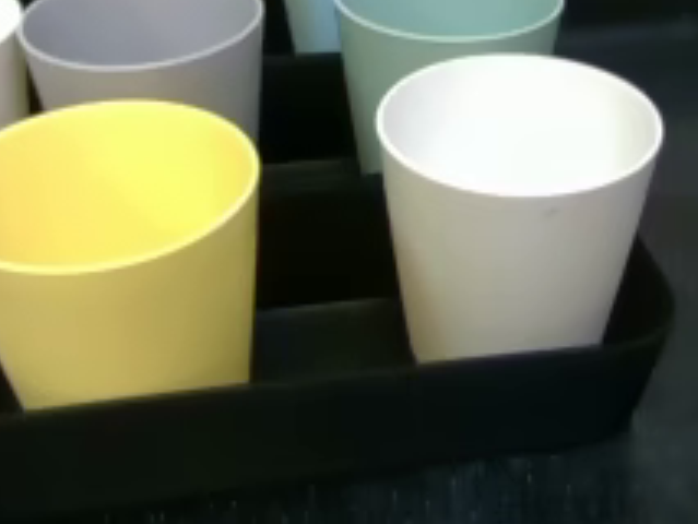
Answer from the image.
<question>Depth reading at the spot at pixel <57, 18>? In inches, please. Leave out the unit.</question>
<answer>14.2</answer>
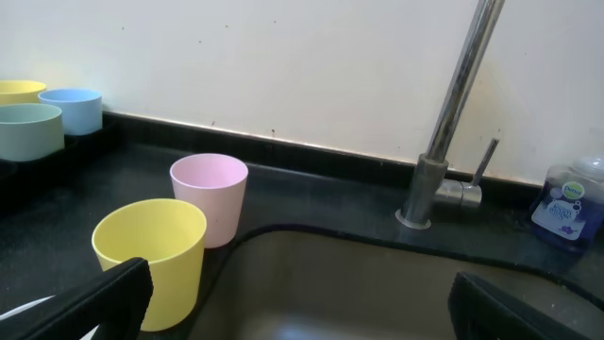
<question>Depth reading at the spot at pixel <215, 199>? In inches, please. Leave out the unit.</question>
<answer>11.5</answer>
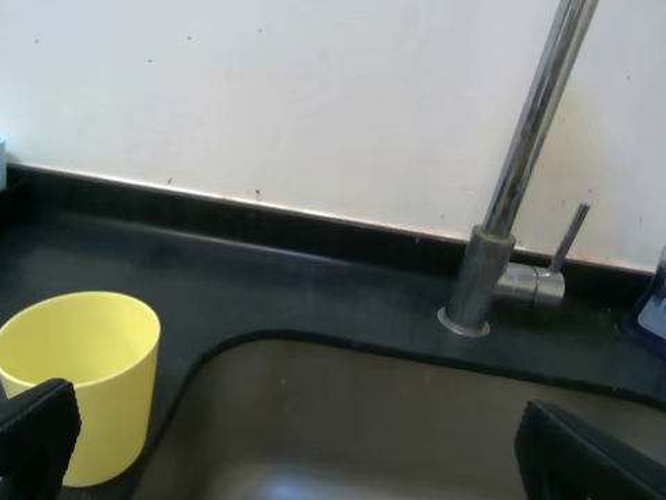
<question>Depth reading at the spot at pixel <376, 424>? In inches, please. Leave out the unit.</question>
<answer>12.1</answer>
